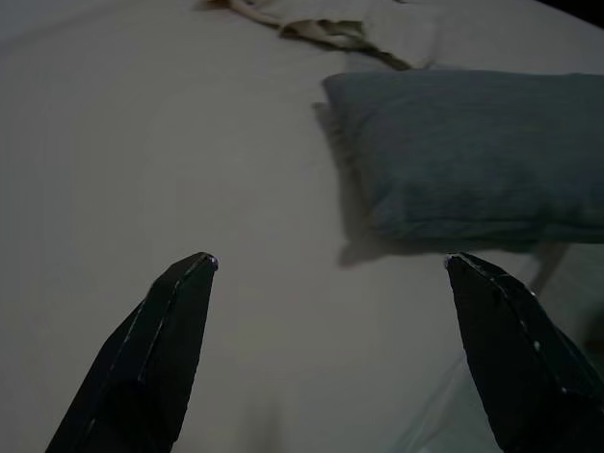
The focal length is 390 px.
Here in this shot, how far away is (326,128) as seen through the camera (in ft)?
1.810

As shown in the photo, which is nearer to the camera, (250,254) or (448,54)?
(250,254)

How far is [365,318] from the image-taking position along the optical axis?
0.379 meters

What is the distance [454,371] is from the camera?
0.354 metres

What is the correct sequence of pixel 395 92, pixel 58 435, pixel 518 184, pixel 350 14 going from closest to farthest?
pixel 58 435, pixel 518 184, pixel 395 92, pixel 350 14

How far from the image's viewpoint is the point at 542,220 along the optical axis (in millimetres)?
366

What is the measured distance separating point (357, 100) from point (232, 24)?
40.7 cm

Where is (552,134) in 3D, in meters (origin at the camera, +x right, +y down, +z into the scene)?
(0.237, -0.087, 0.373)

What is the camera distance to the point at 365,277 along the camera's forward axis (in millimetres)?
405

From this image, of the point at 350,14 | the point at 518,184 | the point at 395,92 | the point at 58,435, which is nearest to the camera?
the point at 58,435

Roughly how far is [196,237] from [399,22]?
511mm

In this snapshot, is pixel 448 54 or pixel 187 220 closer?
pixel 187 220

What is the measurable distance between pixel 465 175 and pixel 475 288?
0.895 ft

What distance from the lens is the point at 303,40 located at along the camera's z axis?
2.319 feet

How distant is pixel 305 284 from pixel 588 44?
84.0 cm

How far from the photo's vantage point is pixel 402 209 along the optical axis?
13.21 inches

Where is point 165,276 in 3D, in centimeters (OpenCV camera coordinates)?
(-3.1, 1.2, 9.1)

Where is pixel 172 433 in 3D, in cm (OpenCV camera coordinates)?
(-2.6, 4.2, 8.0)

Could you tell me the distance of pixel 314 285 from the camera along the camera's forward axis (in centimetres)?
39.8

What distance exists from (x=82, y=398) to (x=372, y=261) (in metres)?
0.369

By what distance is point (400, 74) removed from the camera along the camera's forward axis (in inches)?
18.90

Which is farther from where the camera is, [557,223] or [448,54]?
[448,54]
